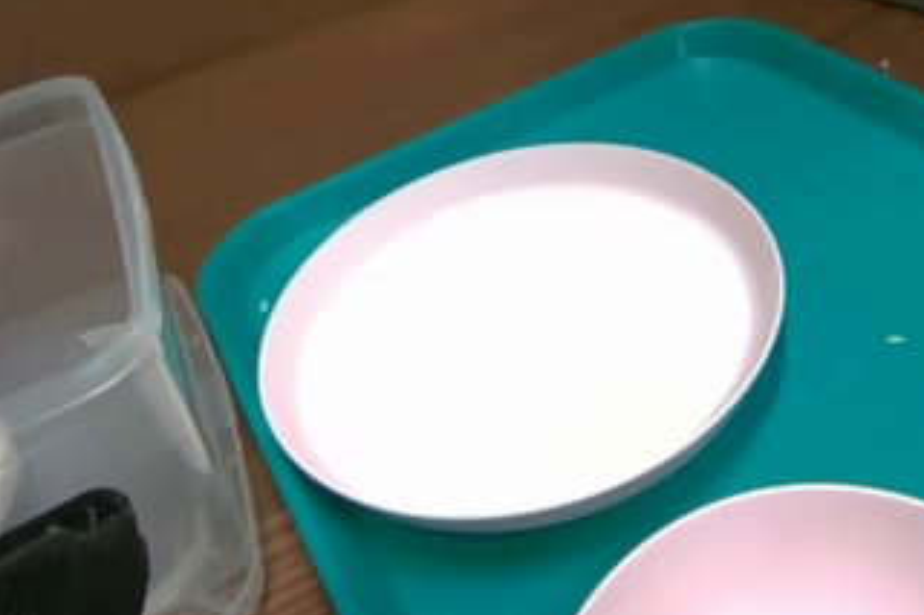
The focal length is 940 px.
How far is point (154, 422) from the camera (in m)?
0.225
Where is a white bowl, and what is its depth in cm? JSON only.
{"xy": [821, 607], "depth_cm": 22.7}
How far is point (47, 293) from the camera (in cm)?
37.7
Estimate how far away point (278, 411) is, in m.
0.310
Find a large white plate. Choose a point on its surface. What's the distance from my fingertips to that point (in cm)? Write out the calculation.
Where the fingertips would meet: pixel (587, 543), depth ≈ 9.5 cm
Large white plate: pixel (526, 321), depth ≈ 34.8 cm
Ahead = object depth − fingertip depth = 34.8 − 9.5 = 25.3 cm
Right of the fingertips ≈ -2.5 cm
Down from the fingertips ≈ 0.7 cm
Total distance = √(ahead² + right² + down²) = √(25.3² + (-2.5)² + 0.7²) = 25.4 cm
